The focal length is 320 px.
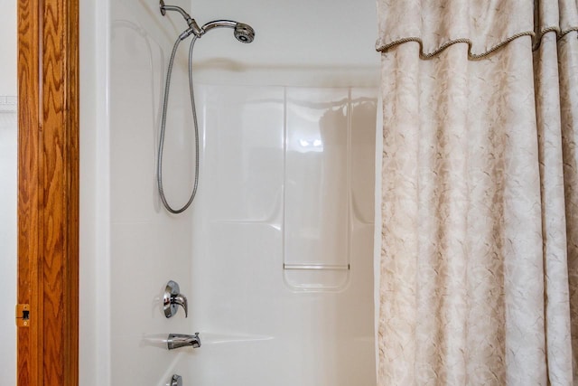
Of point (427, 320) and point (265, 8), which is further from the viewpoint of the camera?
point (265, 8)

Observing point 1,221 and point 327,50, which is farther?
point 327,50

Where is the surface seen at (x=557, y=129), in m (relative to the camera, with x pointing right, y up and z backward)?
(0.68, 0.16, -0.80)

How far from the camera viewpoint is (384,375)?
2.72ft

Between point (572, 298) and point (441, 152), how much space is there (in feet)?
1.73

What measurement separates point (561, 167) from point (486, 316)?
1.43 feet

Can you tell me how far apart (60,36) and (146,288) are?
0.79 m

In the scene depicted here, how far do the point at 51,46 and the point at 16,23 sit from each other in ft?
0.58

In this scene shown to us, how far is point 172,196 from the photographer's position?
1.38 metres

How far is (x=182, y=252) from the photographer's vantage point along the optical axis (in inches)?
60.5

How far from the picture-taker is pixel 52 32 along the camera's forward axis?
666 millimetres

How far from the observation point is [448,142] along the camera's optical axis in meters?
0.83

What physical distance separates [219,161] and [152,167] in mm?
555

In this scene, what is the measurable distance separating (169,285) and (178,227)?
264 millimetres

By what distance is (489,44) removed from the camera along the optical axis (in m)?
0.85

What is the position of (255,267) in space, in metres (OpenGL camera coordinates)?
(-0.18, -0.39, -1.67)

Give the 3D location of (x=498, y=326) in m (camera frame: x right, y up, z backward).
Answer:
(0.57, -0.36, -0.86)

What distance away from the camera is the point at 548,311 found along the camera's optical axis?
31.4 inches

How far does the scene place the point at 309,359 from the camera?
1.63 metres

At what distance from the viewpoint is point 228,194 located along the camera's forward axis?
1679mm

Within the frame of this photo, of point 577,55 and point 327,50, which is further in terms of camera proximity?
point 327,50
